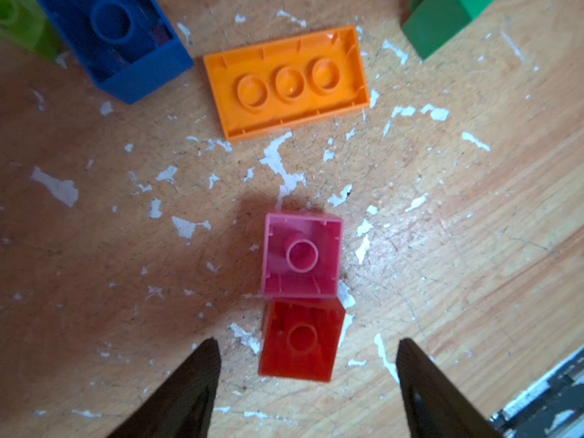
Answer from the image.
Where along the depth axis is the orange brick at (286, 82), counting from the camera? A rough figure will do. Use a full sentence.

The distance between the lens and the orange brick at (286, 82) is 10 centimetres.

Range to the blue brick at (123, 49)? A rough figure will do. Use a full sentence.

In camera coordinates, the blue brick at (123, 49) has a depth of 9 centimetres.

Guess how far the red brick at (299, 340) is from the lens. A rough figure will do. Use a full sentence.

The red brick at (299, 340) lies at roughly 11 centimetres from the camera.

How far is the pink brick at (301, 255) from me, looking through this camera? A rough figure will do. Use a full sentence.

The pink brick at (301, 255) appears at a camera distance of 11 centimetres.

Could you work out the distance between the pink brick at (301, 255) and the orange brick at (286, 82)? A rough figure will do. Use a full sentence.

The pink brick at (301, 255) and the orange brick at (286, 82) sit about 7 centimetres from each other.

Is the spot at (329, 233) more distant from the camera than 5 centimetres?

Yes.

